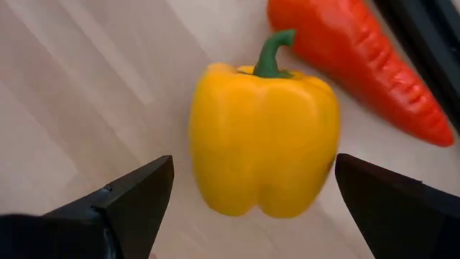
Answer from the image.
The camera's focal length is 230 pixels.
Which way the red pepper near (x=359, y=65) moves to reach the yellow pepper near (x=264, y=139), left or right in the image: left.
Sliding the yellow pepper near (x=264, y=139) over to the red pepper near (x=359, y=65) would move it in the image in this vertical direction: up.
